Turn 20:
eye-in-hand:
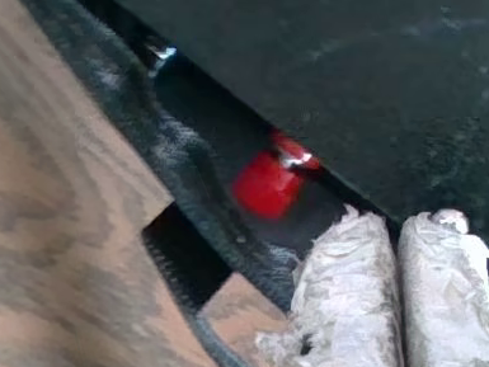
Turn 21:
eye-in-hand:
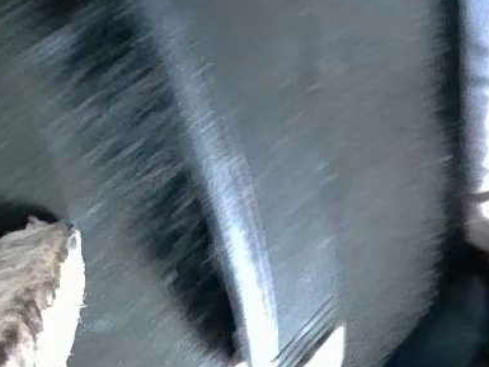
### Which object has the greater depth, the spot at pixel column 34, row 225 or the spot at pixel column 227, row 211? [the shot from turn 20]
The spot at pixel column 34, row 225

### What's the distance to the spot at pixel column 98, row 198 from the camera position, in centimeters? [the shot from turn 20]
About 36.6 centimetres

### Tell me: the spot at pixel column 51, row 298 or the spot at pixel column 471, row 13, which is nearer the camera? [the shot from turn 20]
The spot at pixel column 471, row 13

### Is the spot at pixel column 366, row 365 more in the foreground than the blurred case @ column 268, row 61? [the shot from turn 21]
No

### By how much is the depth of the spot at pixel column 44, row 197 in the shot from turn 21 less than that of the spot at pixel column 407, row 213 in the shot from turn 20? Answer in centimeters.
6.4 centimetres

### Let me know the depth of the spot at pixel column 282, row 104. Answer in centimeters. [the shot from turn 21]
About 15.3 centimetres

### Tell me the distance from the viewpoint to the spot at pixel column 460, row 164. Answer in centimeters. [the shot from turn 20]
About 18.6 centimetres

